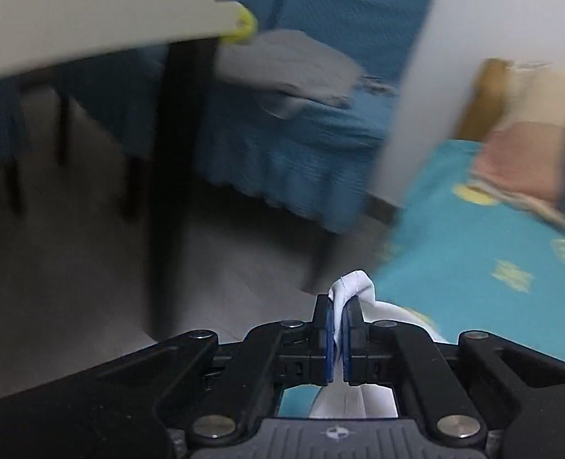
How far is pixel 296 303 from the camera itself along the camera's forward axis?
859 mm

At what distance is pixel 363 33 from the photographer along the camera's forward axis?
897 mm

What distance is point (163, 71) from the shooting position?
1.383 ft

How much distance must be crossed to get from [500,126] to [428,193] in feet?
0.855

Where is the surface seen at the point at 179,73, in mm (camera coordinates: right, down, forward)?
(-115, -165, 416)

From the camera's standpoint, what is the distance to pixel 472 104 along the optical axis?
802 mm

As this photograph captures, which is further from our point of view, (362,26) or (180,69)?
(362,26)

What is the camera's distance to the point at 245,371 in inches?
3.21

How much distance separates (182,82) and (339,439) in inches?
16.86

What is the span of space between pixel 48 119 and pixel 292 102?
915mm

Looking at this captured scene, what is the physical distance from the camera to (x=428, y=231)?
0.478 meters

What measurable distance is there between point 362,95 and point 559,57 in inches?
19.93

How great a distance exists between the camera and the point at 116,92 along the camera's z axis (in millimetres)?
747

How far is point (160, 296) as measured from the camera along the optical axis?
64.6 centimetres

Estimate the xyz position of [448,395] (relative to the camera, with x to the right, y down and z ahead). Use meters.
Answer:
(0.029, 0.031, 0.067)

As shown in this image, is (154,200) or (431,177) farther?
(431,177)
